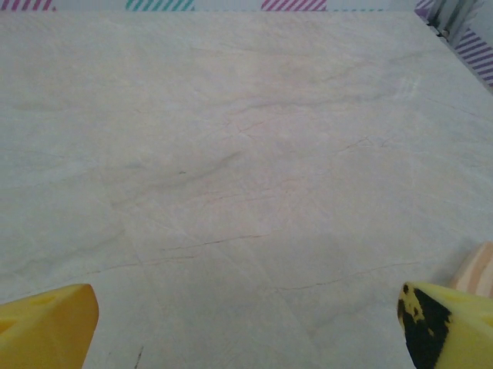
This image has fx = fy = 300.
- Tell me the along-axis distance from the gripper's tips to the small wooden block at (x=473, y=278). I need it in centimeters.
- 5.1cm.
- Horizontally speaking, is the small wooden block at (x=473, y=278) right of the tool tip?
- Yep.
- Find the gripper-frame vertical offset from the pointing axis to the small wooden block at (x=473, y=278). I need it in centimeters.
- Down by 4.0cm.
